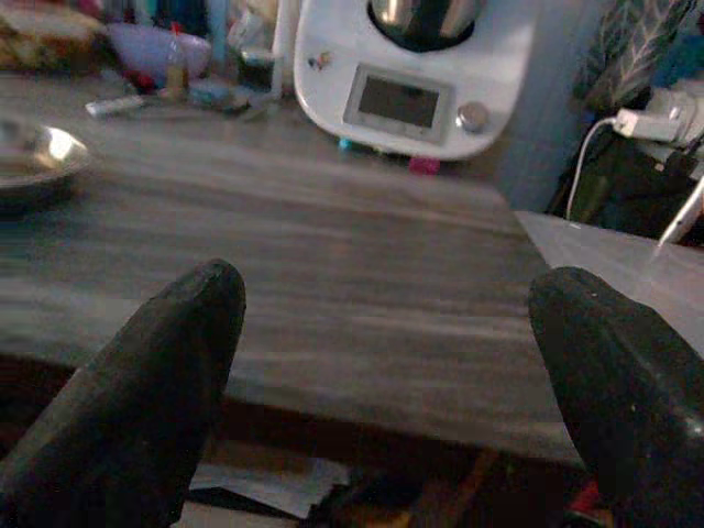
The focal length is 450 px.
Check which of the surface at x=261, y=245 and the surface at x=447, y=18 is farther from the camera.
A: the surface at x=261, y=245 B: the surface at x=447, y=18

B

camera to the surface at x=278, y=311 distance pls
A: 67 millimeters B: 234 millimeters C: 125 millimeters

B

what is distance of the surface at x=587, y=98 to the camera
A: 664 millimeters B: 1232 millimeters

A

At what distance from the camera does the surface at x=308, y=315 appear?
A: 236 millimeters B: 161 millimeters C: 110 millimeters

A

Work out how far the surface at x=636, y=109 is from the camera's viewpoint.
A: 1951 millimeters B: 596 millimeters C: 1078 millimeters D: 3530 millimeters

B

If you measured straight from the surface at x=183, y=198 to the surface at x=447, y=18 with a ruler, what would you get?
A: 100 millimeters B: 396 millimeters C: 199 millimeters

B

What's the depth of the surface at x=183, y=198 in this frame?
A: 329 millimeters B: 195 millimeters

A

